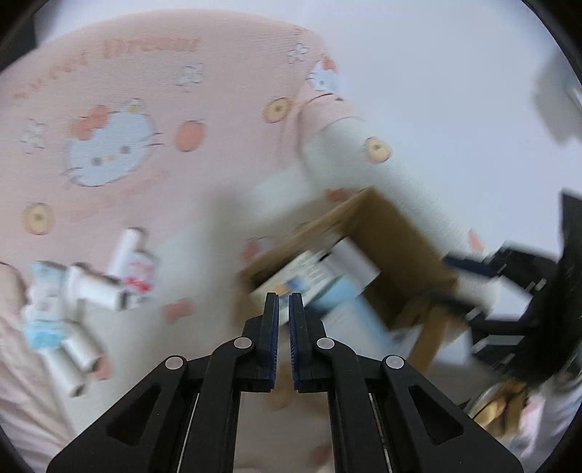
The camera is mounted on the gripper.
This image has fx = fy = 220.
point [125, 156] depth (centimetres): 29.5
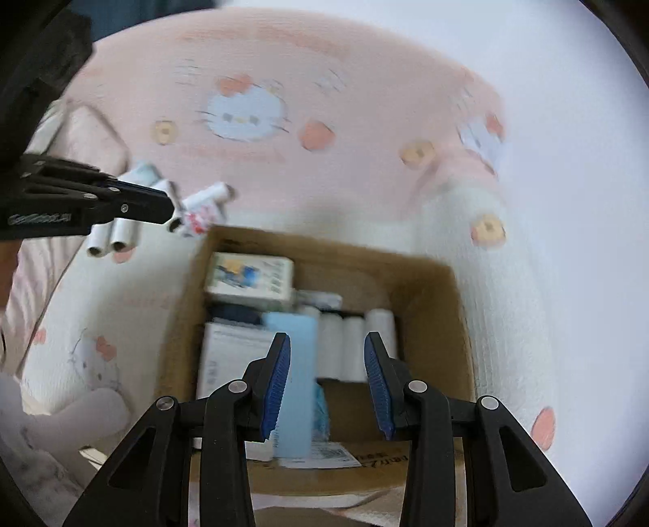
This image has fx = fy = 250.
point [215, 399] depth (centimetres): 6.9
